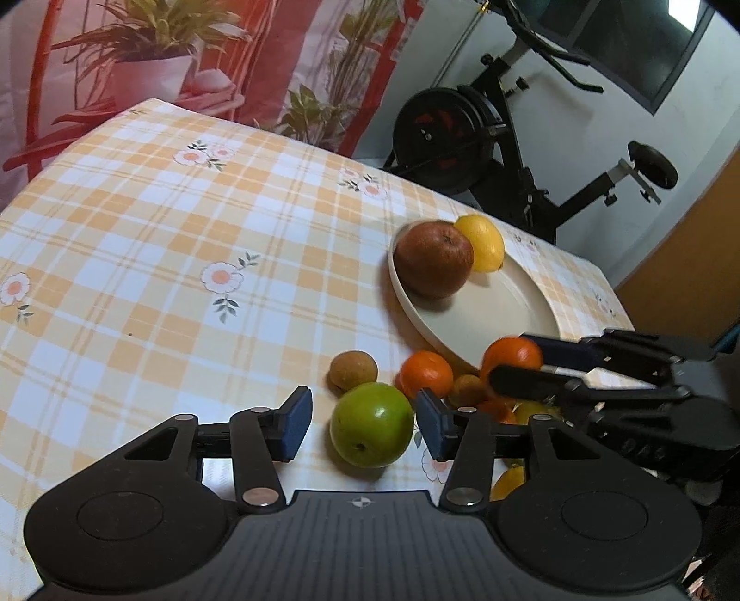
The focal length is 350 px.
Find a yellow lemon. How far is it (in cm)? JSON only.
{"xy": [486, 241], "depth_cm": 32.3}
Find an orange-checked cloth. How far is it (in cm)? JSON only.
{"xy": [188, 261], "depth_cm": 22.9}
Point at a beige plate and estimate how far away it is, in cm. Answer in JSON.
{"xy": [499, 303], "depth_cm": 34.0}
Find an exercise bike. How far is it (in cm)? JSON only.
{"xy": [448, 132], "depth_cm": 121.2}
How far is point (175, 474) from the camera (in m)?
0.061
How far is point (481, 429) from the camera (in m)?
0.091
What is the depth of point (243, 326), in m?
0.218
